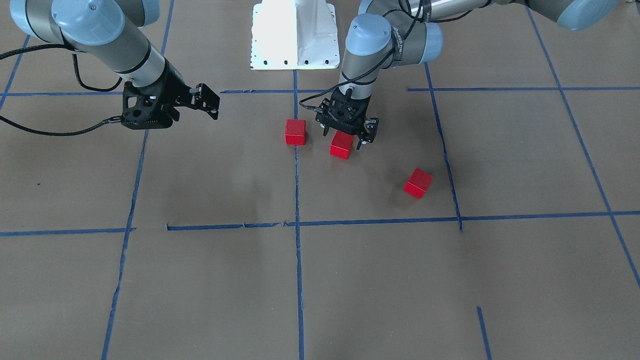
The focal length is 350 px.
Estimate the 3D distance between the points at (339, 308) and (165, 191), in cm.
50.4
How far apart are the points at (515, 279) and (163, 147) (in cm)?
92.9
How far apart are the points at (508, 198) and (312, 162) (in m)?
0.514
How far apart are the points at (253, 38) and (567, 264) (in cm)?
104.0
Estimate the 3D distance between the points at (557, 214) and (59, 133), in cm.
129.9
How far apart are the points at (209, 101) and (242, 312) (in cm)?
44.9
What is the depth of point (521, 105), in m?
1.013
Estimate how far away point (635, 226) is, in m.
0.875
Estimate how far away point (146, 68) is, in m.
0.551
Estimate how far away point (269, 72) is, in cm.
101.9
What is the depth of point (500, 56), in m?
1.080
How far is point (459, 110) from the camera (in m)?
0.999
